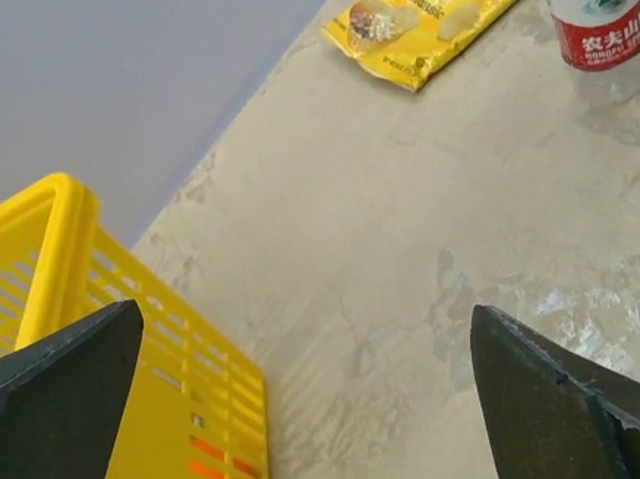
| the red label at (599, 47) offset from the gripper tips along pointing direction | 28 centimetres |
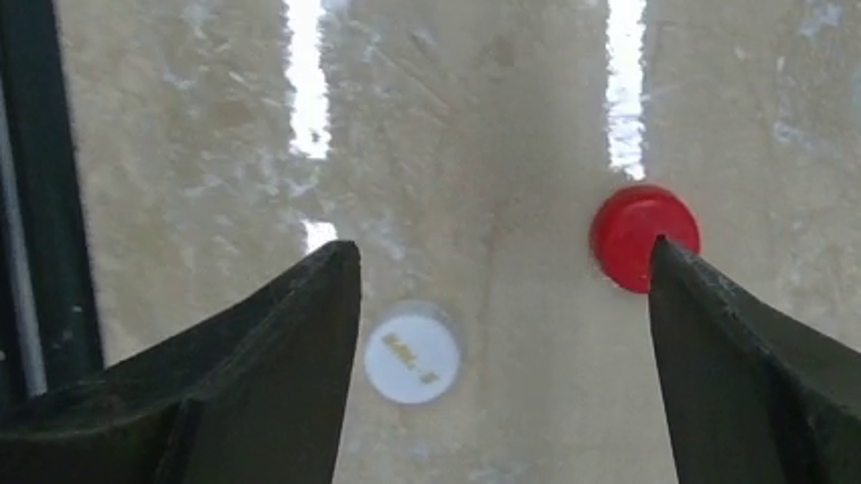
| the red cap at (643, 215) offset from the gripper tips along pointing direction | 6 centimetres |
